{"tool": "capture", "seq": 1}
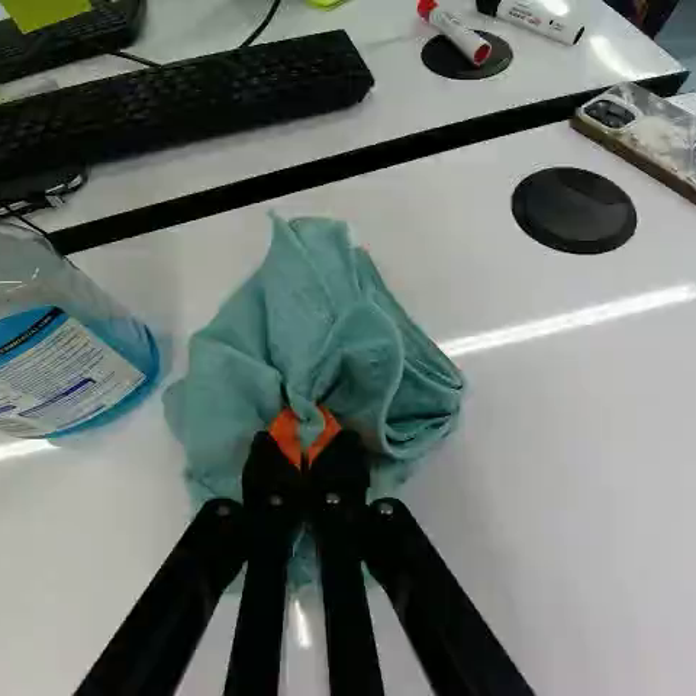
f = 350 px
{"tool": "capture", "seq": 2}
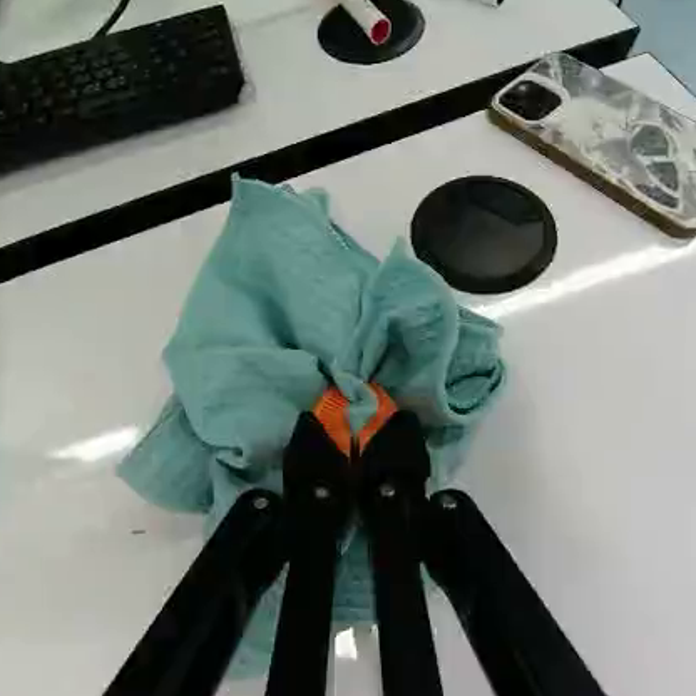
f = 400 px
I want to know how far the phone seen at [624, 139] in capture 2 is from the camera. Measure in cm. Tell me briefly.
Depth: 26.0 centimeters.
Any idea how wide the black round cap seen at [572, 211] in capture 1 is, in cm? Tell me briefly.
Something like 9.1 centimeters.
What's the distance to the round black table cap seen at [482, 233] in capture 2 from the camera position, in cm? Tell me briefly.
Approximately 25.2 centimeters.
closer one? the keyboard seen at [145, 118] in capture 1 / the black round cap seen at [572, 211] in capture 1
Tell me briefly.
The black round cap.
